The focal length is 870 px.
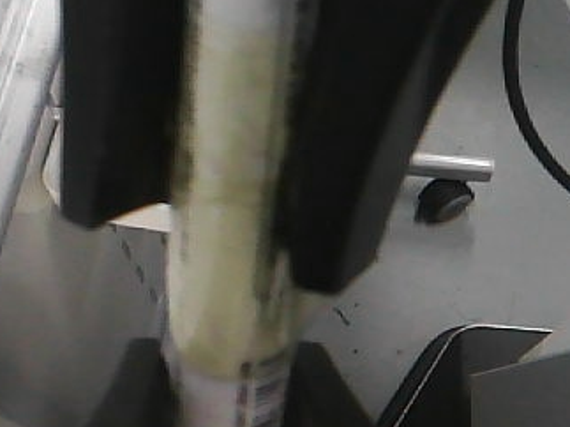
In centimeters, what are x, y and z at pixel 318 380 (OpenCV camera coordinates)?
(0.4, 1.9, 10.2)

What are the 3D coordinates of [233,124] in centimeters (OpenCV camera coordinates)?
(-0.5, -0.9, 8.6)

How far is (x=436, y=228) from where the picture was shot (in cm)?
118.3

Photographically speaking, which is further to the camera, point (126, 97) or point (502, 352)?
point (502, 352)

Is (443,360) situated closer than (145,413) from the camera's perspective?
No

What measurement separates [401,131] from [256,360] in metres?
0.034

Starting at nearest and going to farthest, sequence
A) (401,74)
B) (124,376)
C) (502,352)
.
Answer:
(401,74) < (124,376) < (502,352)

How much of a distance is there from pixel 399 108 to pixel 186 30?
0.023 meters

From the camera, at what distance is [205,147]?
8.8 cm

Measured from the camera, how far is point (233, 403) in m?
0.105

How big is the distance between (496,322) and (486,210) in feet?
0.506

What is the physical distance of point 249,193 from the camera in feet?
0.293

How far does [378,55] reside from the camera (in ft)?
0.255

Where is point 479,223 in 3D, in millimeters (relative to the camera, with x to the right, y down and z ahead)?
(258, 12, 1184)

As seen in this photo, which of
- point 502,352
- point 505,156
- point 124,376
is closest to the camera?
point 124,376

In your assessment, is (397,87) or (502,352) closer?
(397,87)

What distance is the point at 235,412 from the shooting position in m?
0.106

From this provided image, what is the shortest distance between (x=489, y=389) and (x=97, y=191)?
778 mm

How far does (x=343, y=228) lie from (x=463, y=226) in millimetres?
1120

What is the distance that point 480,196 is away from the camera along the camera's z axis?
120.1cm

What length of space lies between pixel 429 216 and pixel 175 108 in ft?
3.628

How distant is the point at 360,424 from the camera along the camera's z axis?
3.65 inches

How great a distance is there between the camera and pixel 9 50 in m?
0.227
